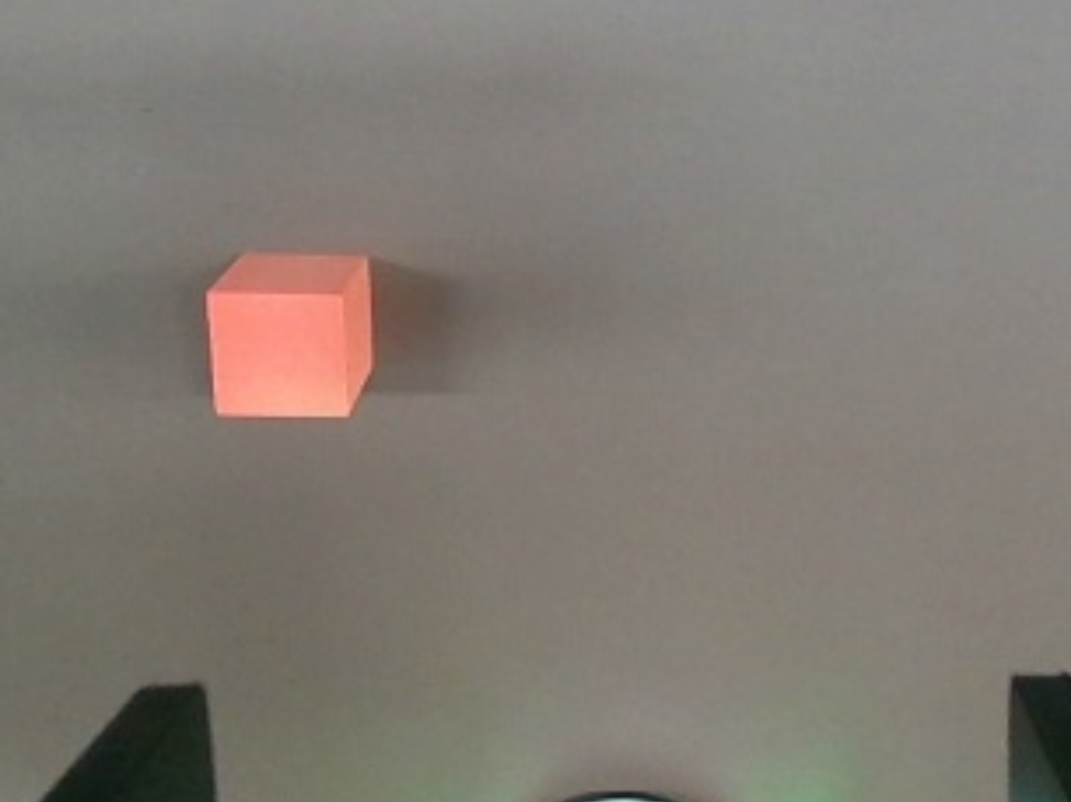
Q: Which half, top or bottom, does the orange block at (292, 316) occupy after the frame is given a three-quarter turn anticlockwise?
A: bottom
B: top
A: B
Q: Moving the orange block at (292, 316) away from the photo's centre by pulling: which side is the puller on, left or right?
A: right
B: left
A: B
